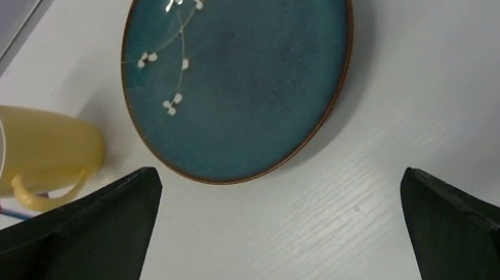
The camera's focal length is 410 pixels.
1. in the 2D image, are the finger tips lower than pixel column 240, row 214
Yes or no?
no
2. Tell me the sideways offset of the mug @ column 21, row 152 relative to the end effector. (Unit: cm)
left: 20.8
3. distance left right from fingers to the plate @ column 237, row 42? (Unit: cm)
left: 3.4
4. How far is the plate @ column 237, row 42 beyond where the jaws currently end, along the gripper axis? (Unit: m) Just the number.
0.179
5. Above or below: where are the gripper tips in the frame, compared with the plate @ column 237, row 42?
below
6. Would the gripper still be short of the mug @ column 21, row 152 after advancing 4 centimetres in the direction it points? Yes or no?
yes
